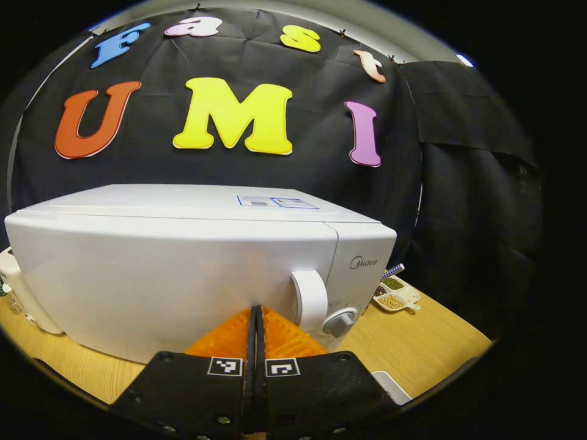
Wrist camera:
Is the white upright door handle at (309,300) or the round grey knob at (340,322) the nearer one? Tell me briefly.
The white upright door handle.

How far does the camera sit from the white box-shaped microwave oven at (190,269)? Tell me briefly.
4.2 in from the camera.

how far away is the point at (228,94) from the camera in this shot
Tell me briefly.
Approximately 17.0 in.

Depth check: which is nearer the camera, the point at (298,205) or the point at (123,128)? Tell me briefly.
That's the point at (298,205).

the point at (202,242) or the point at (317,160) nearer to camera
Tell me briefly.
the point at (202,242)

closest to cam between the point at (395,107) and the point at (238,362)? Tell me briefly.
The point at (238,362) sits closer.

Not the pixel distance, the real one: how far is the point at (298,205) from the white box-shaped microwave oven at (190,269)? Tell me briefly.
~5.5 in

